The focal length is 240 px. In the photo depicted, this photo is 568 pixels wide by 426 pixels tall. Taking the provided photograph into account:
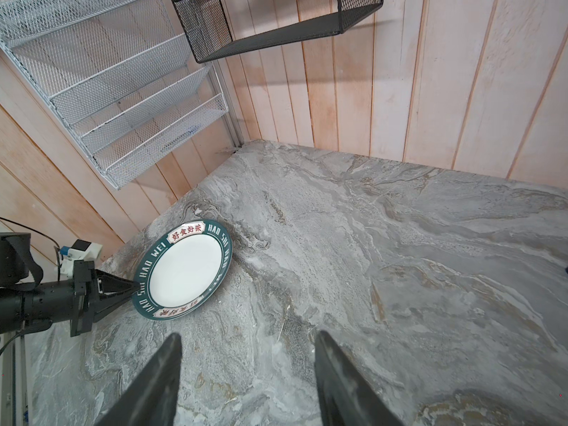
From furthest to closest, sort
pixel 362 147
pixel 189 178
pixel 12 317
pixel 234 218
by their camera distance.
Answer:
pixel 189 178 → pixel 362 147 → pixel 234 218 → pixel 12 317

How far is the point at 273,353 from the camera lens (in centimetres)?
30.4

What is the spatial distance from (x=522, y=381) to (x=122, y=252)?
64.6 centimetres

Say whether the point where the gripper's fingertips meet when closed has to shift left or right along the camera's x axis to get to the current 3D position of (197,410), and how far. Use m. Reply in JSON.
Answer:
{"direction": "left", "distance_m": 0.088}

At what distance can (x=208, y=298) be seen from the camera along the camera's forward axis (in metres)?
0.376

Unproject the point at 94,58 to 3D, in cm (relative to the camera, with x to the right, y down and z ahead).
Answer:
(-39.2, -30.2, 43.2)

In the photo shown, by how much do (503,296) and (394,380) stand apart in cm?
15.4

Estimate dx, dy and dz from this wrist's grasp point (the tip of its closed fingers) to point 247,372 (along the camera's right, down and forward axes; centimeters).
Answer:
(-3.1, 13.6, 20.0)

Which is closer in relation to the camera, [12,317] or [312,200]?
[12,317]

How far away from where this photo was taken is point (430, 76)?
1.330 ft

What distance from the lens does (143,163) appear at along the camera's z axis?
467 mm

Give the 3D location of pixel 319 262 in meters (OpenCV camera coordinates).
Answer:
(0.051, 0.072, 0.384)

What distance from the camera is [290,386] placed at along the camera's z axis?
27.8 cm

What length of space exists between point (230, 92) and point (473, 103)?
21.94 inches

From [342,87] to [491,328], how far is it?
1.365 feet

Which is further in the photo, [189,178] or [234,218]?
[189,178]

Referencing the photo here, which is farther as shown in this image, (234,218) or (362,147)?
(362,147)

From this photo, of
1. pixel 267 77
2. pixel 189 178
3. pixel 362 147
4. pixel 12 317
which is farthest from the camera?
pixel 189 178

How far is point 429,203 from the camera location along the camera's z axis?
0.419 metres

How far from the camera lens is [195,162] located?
0.693 meters

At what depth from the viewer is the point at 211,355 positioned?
1.032ft

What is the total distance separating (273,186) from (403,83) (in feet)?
0.958

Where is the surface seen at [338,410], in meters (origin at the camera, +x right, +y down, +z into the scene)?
(0.016, 0.057, 0.078)

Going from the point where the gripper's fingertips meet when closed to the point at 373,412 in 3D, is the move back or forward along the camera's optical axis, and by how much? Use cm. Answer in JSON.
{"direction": "back", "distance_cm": 3.1}

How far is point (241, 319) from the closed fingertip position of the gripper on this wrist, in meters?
0.270

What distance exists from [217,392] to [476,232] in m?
0.394

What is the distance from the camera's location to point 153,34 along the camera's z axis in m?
0.504
